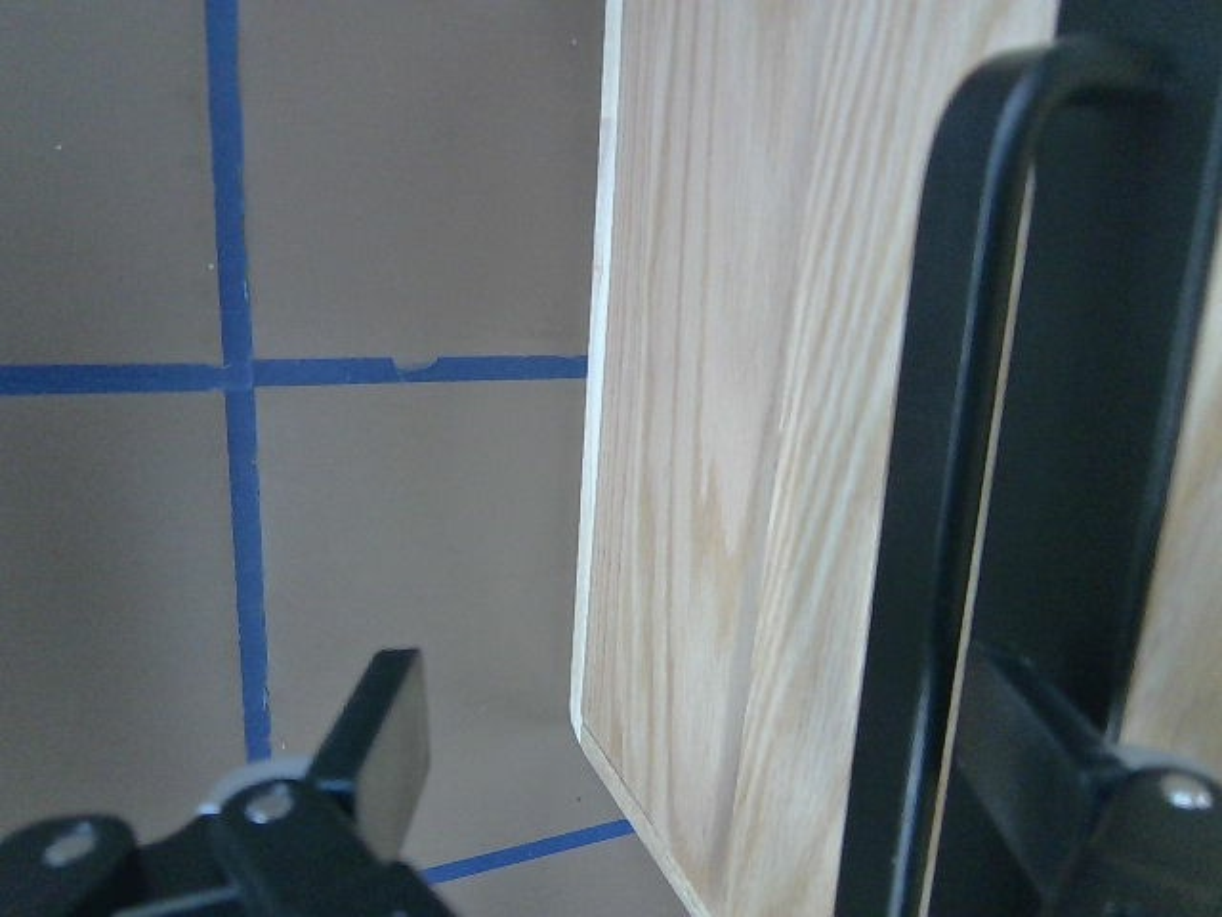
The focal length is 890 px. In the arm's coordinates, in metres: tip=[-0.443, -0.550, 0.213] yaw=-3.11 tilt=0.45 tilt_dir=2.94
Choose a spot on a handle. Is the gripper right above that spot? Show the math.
Handle: pixel (986, 142)
Spot straight below the gripper: (433, 409)
Error right in the picture ≈ 0.027 m
Error up in the picture ≈ 0.087 m
Picture right, in the arm's axes = (cos(yaw), sin(yaw)) = (cos(-3.11), sin(-3.11)) = (-1.000, -0.032)
Picture up, in the arm's axes = (-sin(yaw), cos(yaw)) = (0.032, -1.000)
Move = error right × picture right + error up × picture up = 0.027 × (-1.000, -0.032) + 0.087 × (0.032, -1.000) = (-0.024, -0.088) m
New position = tip + move = (-0.443, -0.550) + (-0.024, -0.088) = (-0.467, -0.638) m
Distance to move = √((-0.024)² + (-0.088)²) = 0.091 m
Lined up (within 0.02 m)? 0.091 ≥ 0.02, so no
